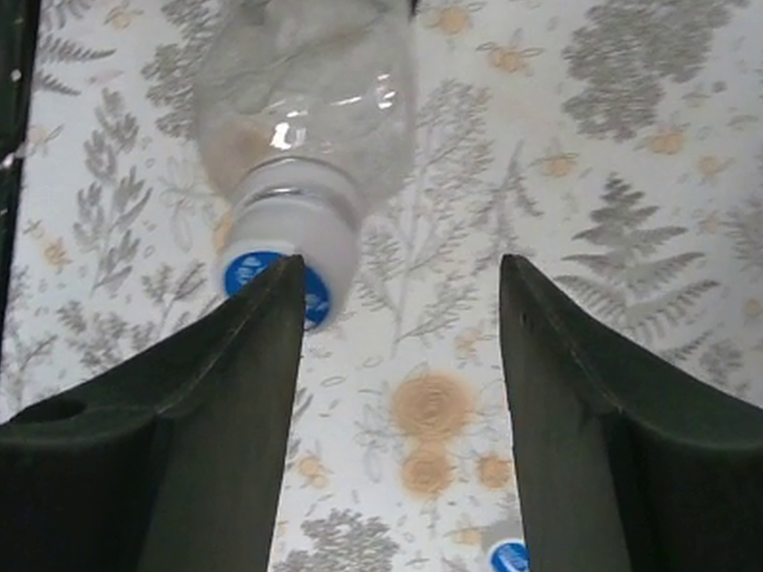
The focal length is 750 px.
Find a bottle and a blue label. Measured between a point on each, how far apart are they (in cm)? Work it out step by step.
Bottle: at (306, 77), depth ≈ 19.0 cm
Blue label: at (320, 301), depth ≈ 16.4 cm
Difference in the image plane ≈ 5.3 cm
Depth difference = 19.0 − 16.4 = 2.6 cm
Total distance = √(difference in the image plane² + depth difference²) = √(5.3² + 2.6²) = 5.9 cm
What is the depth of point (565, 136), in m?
0.389
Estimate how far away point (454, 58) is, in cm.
37.8
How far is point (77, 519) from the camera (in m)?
0.052
